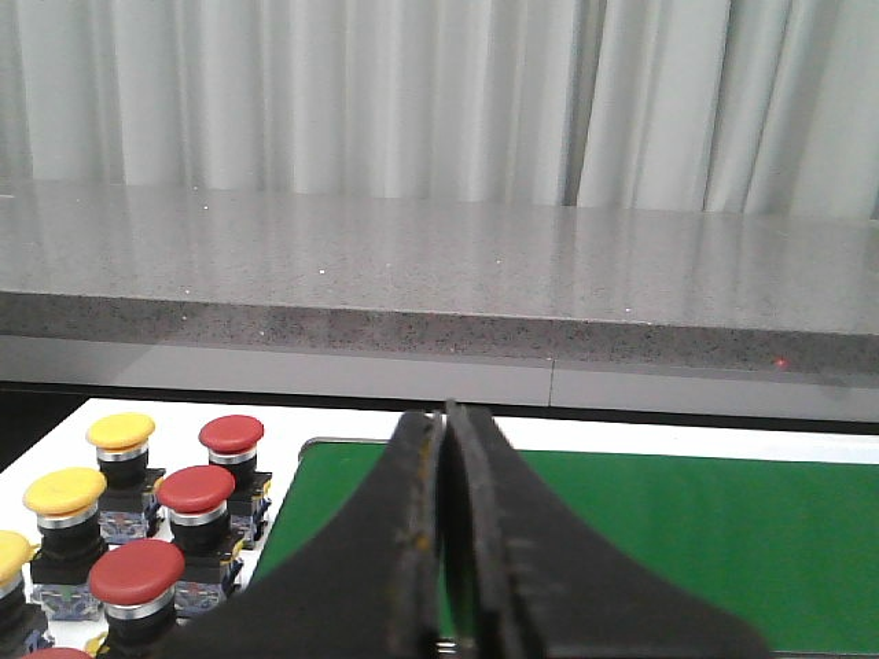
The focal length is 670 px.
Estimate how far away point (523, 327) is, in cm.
57.1
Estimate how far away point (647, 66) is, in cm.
109.9
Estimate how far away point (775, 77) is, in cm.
108.0
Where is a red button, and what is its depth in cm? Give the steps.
Pixel: (139, 570)
Edge pixels: (91, 572), (181, 572)
Apparent span = 181 - 91 = 90 px
Real span ≈ 3.7 cm
Depth = focal length * real span / apparent span = 670 * 3.7 / 90 = 27.5 cm
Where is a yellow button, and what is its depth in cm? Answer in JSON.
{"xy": [69, 490], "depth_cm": 34.5}
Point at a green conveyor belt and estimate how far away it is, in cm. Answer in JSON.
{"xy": [773, 541], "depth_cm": 33.5}
